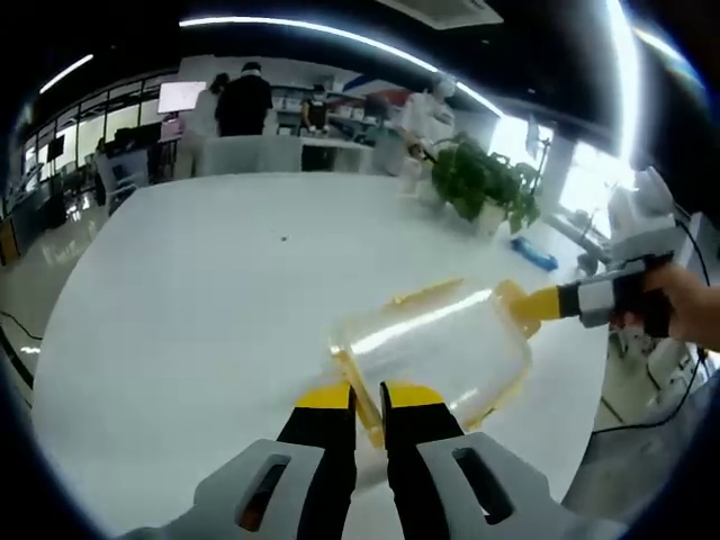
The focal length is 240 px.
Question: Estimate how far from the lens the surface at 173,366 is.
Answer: 0.171 meters

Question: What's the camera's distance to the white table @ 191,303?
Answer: 0.247 meters

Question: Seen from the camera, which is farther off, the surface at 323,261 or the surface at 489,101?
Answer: the surface at 489,101

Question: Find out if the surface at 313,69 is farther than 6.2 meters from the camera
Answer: no

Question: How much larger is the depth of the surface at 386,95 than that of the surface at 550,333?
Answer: 3.869 meters

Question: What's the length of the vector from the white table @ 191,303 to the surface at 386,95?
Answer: 5.621 meters

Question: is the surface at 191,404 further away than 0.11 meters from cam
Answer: yes

